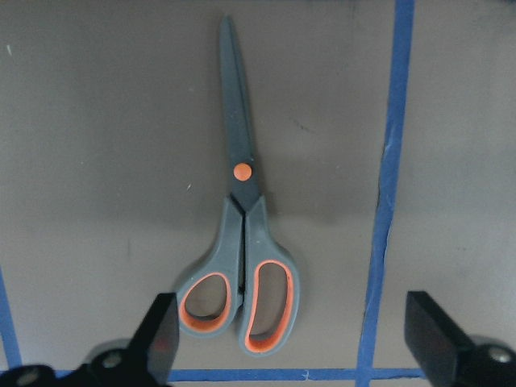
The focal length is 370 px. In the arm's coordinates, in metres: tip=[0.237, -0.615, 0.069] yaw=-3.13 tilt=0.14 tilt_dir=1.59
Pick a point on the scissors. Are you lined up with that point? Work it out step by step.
Scissors: at (246, 247)
Where the gripper would land: (281, 266)
Gap right in the image ~ -0.020 m
Gap up in the image ~ 0.012 m
Image right, in the arm's axes = (cos(yaw), sin(yaw)) = (cos(-3.13), sin(-3.13)) = (-1.000, -0.012)
Image up, in the arm's axes = (-sin(yaw), cos(yaw)) = (0.012, -1.000)
Move = gap right * image right + gap up * image up = -0.020 * (-1.000, -0.012) + 0.012 * (0.012, -1.000) = (0.020, -0.012) m
Goal = tip + move = (0.237, -0.615) + (0.020, -0.012) = (0.257, -0.627) m
Distance to move = sqrt(0.020**2 + (-0.012)**2) = 0.023 m
Lined up (within 0.02 m)? 0.023 >= 0.02, so no
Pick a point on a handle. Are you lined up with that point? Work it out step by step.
Handle: at (222, 264)
Where the gripper would land: (281, 266)
Gap right in the image ~ -0.034 m
Gap up in the image ~ 0.002 m
Image right, in the arm's axes = (cos(yaw), sin(yaw)) = (cos(-3.13), sin(-3.13)) = (-1.000, -0.012)
Image up, in the arm's axes = (-sin(yaw), cos(yaw)) = (0.012, -1.000)
Move = gap right * image right + gap up * image up = -0.034 * (-1.000, -0.012) + 0.002 * (0.012, -1.000) = (0.034, -0.002) m
Goal = tip + move = (0.237, -0.615) + (0.034, -0.002) = (0.271, -0.617) m
Distance to move = sqrt(0.034**2 + (-0.002)**2) = 0.034 m
Lined up (within 0.02 m)? 0.034 >= 0.02, so no
